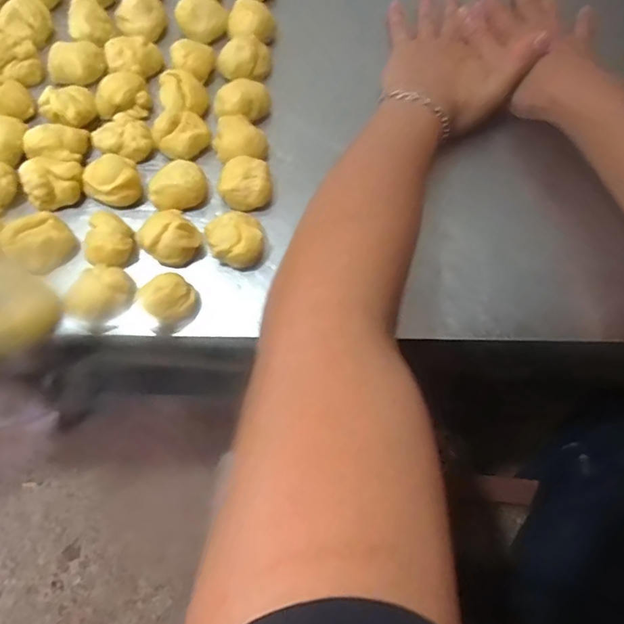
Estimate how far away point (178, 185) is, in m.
0.400
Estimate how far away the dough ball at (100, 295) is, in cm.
37.7
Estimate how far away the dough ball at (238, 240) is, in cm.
39.8
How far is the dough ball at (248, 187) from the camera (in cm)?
42.2
